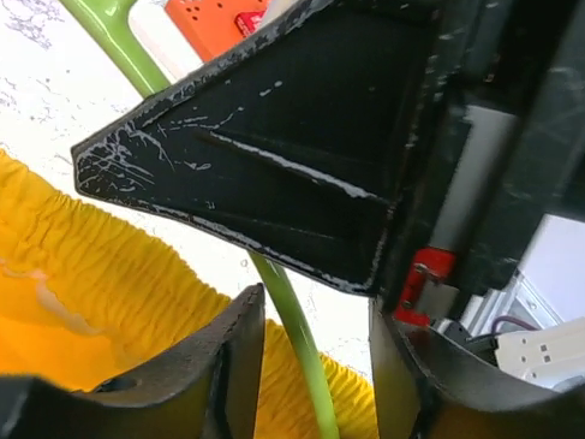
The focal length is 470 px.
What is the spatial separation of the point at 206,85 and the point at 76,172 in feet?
0.15

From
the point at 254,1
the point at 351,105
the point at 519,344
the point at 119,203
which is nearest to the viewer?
the point at 351,105

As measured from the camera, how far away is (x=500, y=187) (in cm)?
8.0

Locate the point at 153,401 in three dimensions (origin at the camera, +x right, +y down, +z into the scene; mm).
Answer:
(-18, 24, 61)

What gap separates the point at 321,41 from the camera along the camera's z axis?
9.4cm

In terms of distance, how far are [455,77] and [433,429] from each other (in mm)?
57

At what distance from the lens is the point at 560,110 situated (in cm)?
7.2

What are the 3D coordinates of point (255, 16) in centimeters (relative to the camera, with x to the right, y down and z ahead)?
(-5.5, -30.6, 72.3)

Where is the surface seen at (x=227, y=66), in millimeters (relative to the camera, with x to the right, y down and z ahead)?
(-13, -32, 101)

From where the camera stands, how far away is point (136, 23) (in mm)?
632

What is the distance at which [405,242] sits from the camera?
93 mm

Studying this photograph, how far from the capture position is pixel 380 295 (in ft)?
0.34

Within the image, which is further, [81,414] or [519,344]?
[519,344]

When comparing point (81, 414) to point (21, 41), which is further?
point (21, 41)

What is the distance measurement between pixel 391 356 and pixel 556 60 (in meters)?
0.06

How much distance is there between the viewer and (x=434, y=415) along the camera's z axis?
0.201 ft

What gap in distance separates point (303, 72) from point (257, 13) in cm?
69.4

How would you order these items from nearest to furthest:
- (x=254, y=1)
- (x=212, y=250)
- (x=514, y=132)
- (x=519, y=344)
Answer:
1. (x=514, y=132)
2. (x=519, y=344)
3. (x=212, y=250)
4. (x=254, y=1)

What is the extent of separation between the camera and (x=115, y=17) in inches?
4.33

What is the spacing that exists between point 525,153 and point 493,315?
29.17 inches

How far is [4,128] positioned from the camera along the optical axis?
502 mm

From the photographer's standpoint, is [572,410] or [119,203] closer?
[572,410]

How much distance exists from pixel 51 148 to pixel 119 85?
0.12 meters
